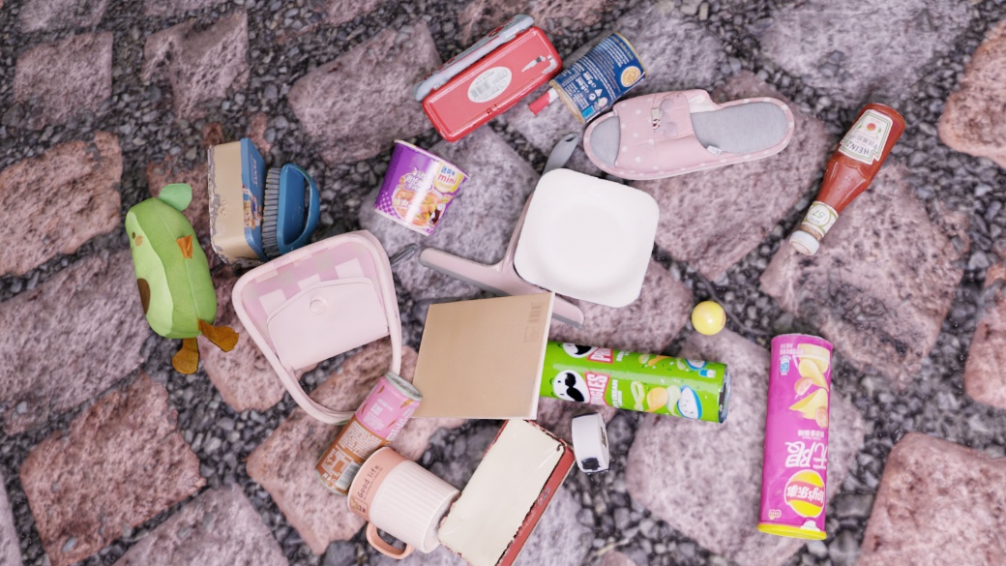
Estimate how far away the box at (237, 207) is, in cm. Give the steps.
Edges: (235, 141), (238, 259)
Physical size across the view ~ 16.5 cm
Apparent size = sqrt((238 - 235)**2 + (259 - 141)**2) = 118 px
Focal length ~ 890 px
Depth = focal length * physical size / apparent size = 890 * 16.5 / 118 = 124.4 cm
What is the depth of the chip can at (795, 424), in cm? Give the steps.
Edges: (798, 333), (791, 537)
Physical size across the view ~ 22.2 cm
Apparent size = sqrt((798 - 791)**2 + (537 - 333)**2) = 204 px
Depth = focal length * physical size / apparent size = 890 * 22.2 / 204 = 96.9 cm
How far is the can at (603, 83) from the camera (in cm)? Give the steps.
Edges: (565, 104), (635, 50)
Physical size across the view ~ 11.9 cm
Apparent size = sqrt((635 - 565)**2 + (104 - 50)**2) = 88 px
Depth = focal length * physical size / apparent size = 890 * 11.9 / 88 = 120.4 cm
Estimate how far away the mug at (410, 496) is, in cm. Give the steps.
Edges: (349, 488), (439, 542)
Physical size across the view ~ 12.2 cm
Apparent size = sqrt((439 - 349)**2 + (542 - 488)**2) = 105 px
Depth = focal length * physical size / apparent size = 890 * 12.2 / 105 = 103.4 cm
